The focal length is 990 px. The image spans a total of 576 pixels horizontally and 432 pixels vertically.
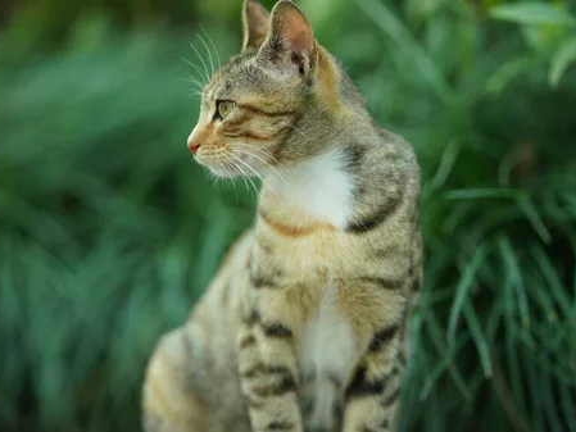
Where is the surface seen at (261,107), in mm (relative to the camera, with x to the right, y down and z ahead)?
(-52, -211, 1912)

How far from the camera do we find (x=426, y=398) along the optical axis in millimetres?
2950

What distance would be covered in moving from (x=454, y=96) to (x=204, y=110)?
1.70 meters

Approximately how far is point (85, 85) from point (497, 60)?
1.81 metres

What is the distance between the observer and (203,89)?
201cm

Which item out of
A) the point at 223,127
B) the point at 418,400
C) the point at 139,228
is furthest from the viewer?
the point at 139,228

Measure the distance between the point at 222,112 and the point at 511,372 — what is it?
1.42m

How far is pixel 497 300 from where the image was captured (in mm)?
2973

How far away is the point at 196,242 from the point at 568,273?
1.34 meters

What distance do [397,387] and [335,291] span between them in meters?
0.29

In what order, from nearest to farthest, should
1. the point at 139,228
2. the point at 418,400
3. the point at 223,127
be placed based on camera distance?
the point at 223,127
the point at 418,400
the point at 139,228

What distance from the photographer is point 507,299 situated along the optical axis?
113 inches

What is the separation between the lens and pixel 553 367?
2.81 metres

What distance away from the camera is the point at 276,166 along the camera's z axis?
6.41 ft

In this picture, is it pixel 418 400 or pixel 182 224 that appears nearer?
pixel 418 400

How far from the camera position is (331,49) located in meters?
3.91

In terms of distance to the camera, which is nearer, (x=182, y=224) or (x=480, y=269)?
(x=480, y=269)

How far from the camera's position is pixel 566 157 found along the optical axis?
11.0 feet

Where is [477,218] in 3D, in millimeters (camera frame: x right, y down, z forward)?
(616, 8, 3190)

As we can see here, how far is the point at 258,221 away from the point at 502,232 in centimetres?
124

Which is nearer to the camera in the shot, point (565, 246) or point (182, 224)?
point (565, 246)

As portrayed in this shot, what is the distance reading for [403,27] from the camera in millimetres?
3846

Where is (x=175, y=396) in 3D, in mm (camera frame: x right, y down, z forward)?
(-280, 448, 2453)
